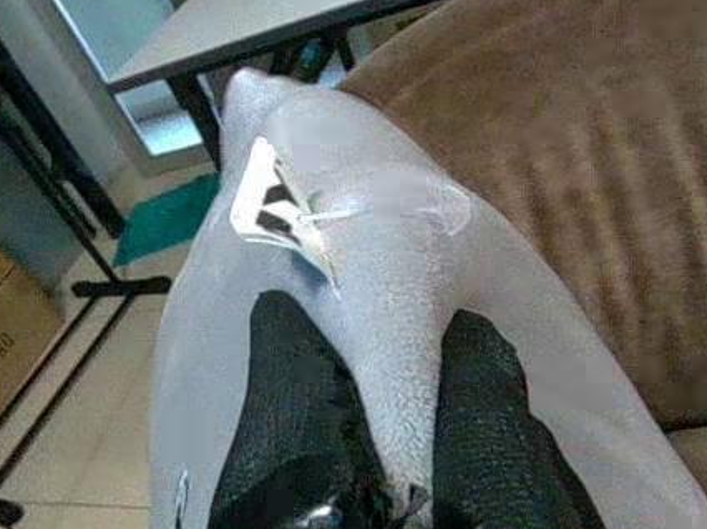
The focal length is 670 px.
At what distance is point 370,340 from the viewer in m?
0.071

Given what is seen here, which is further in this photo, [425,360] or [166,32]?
[166,32]

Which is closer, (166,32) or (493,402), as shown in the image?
(493,402)

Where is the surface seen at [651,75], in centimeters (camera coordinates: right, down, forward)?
(20.8, -13.2, 48.2)

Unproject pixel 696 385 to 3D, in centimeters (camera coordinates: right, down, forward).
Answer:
(25.4, 9.0, 51.1)

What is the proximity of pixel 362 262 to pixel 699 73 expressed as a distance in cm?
48.0

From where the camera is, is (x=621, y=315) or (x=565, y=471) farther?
(x=621, y=315)

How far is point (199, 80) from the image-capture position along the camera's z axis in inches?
30.89

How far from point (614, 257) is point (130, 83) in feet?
1.855

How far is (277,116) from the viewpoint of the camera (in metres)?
0.171

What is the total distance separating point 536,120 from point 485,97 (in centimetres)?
4.1

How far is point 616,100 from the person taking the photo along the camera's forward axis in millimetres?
488

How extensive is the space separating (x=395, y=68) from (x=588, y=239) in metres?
0.194

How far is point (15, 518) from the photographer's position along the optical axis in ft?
4.004

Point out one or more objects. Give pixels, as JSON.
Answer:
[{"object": "white care label", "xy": [284, 208]}]

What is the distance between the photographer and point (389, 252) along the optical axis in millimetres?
81

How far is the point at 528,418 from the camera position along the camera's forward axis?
0.221 feet

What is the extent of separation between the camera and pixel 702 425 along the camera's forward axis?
53.1 cm
